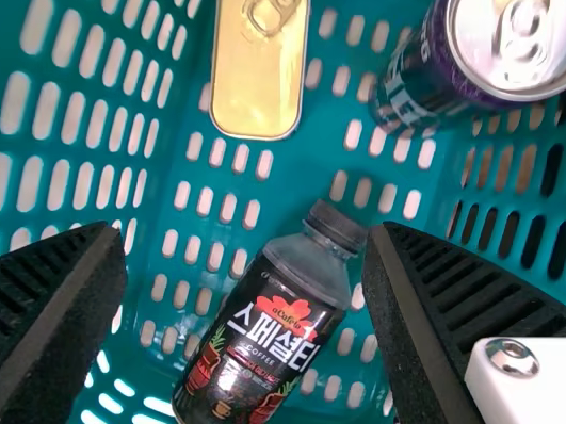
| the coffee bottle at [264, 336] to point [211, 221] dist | 10.4 cm |
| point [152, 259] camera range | 31.5 cm |
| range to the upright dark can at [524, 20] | 14.2 cm |
